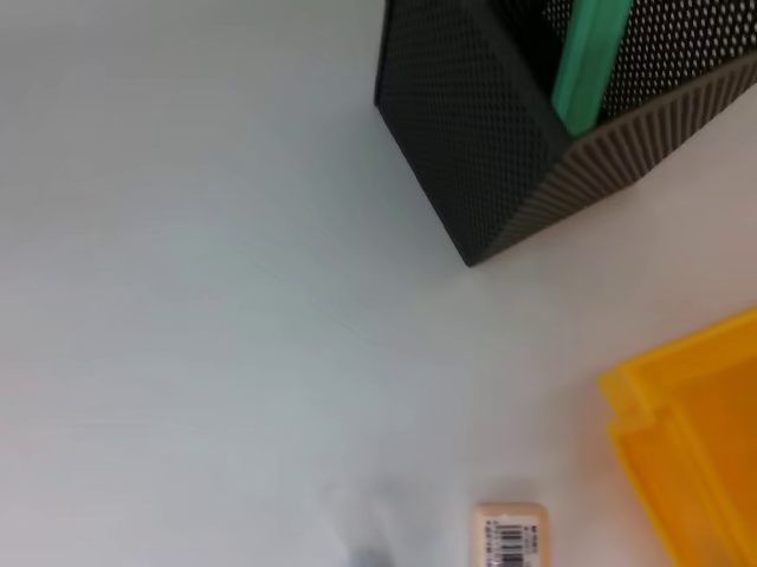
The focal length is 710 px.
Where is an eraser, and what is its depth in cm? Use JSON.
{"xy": [510, 534], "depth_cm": 22.8}
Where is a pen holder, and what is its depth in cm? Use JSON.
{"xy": [473, 131], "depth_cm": 18.7}
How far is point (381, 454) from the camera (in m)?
0.231
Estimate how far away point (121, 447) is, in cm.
22.5
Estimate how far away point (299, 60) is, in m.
0.261
